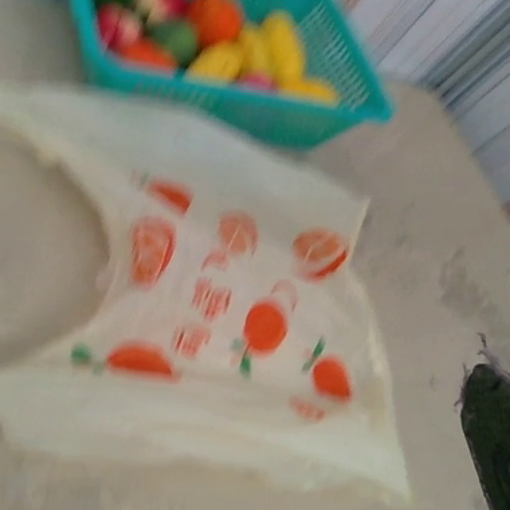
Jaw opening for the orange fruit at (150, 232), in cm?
3

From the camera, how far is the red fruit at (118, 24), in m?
0.53

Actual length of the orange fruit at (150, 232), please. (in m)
0.05

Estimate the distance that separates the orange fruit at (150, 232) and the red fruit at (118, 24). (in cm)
25

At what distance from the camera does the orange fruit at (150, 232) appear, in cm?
40

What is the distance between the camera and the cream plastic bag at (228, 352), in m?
0.41

